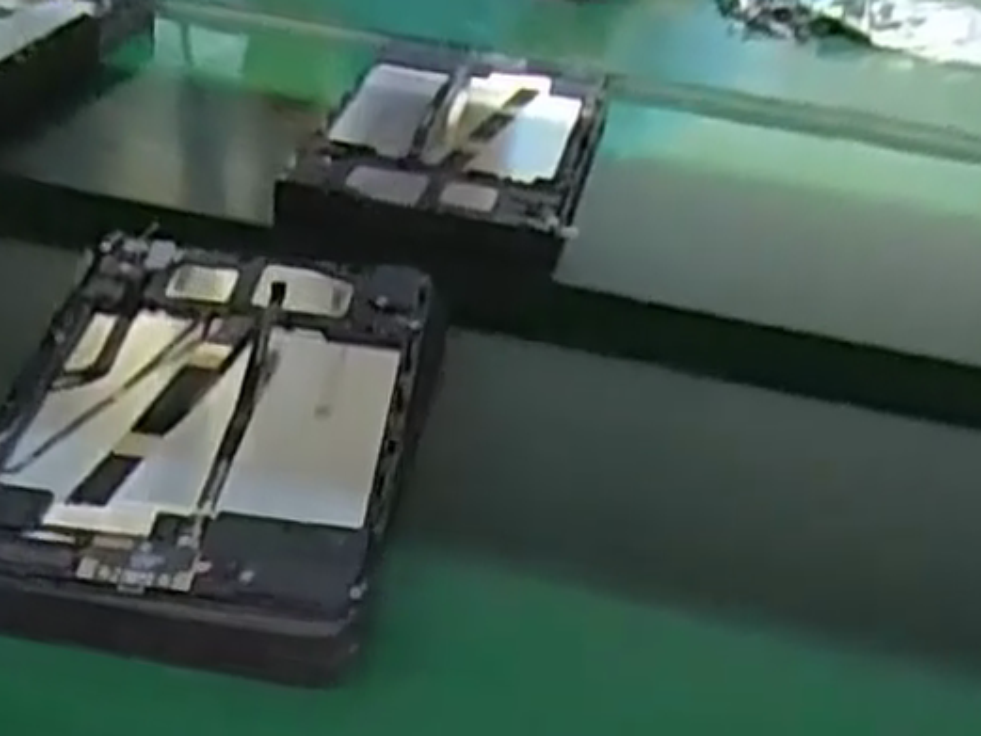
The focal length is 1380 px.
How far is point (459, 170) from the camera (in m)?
0.784
